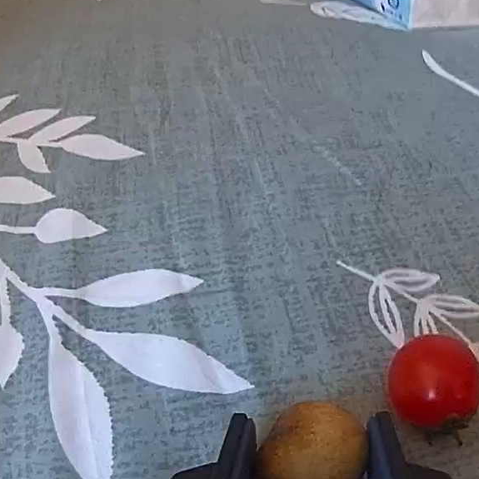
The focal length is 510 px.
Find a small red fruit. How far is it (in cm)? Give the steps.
Pixel: (433, 381)
Edges: (435, 334), (435, 431)
Size in pixels = 431 - 334 = 97 px
Actual size ≈ 2.6 cm
Depth = focal length * actual size / size in pixels = 510 * 2.6 / 97 = 13.7 cm
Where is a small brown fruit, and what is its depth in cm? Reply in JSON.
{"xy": [313, 452], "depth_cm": 11.1}
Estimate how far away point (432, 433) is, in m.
0.140
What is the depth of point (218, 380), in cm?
14.5
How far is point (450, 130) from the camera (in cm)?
24.2
